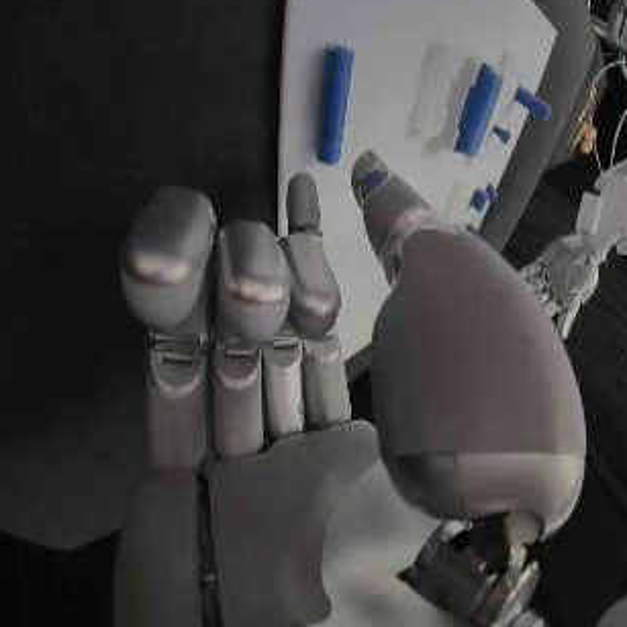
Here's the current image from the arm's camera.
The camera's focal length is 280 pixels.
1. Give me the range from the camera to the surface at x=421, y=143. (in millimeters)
193 millimeters
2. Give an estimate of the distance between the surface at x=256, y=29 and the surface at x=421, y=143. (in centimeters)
15.3 centimeters
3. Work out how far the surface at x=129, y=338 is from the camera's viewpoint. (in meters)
0.157 meters
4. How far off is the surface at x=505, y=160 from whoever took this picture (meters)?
0.313 meters
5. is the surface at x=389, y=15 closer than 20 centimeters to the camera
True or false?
true
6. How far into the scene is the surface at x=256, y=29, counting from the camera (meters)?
0.092 meters
